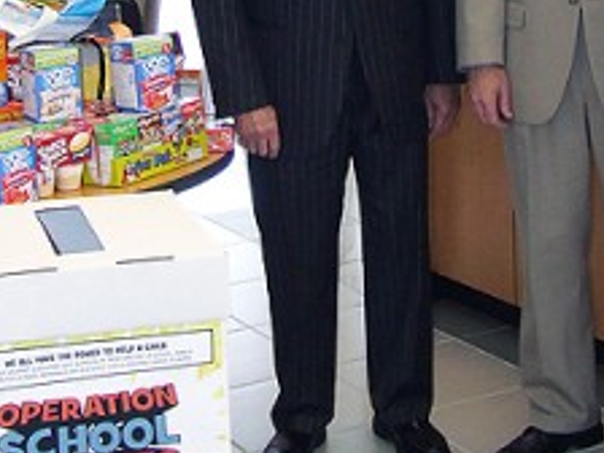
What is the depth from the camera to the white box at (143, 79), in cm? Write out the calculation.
Edge pixels: (143, 35), (143, 113)
Physical size across the view ≈ 14.5 cm
Apparent size = 113 - 35 = 78 px
Focal length ≈ 1700 px
Distance = focal length · physical size / apparent size = 1700 · 14.5 / 78 = 316.0 cm
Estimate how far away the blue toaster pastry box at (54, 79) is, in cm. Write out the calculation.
Edge pixels: (48, 44), (48, 123)
Physical size across the view ≈ 14.1 cm
Apparent size = 123 - 44 = 79 px
Distance = focal length · physical size / apparent size = 1700 · 14.1 / 79 = 303.4 cm
